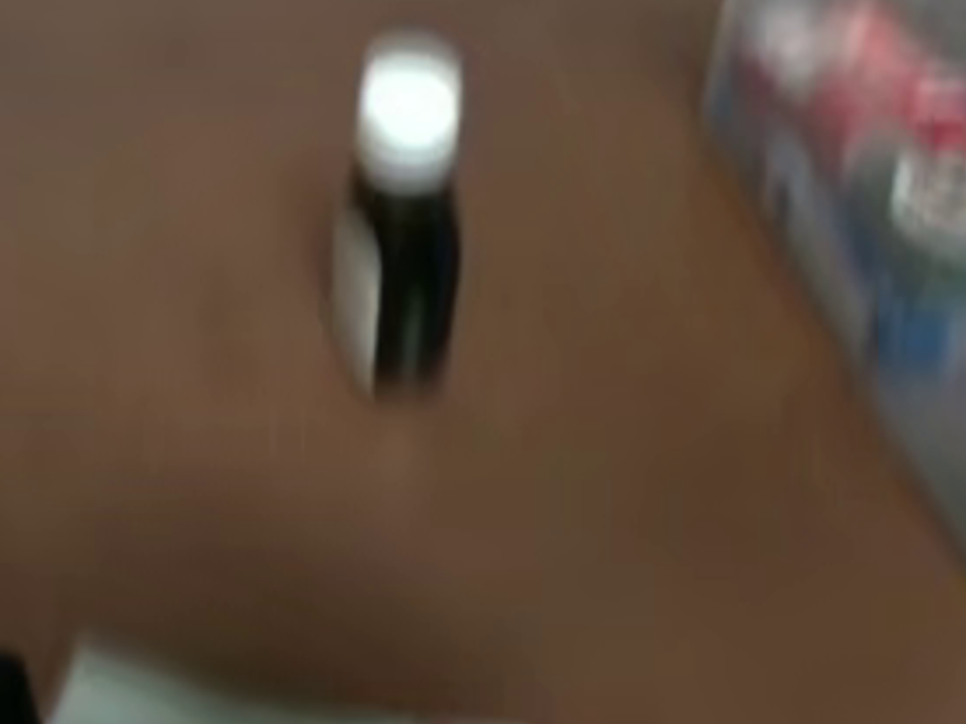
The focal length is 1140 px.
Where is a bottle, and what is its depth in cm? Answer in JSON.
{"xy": [397, 215], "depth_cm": 34.3}
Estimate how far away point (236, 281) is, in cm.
42.2
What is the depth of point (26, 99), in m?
0.48
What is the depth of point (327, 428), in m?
0.38
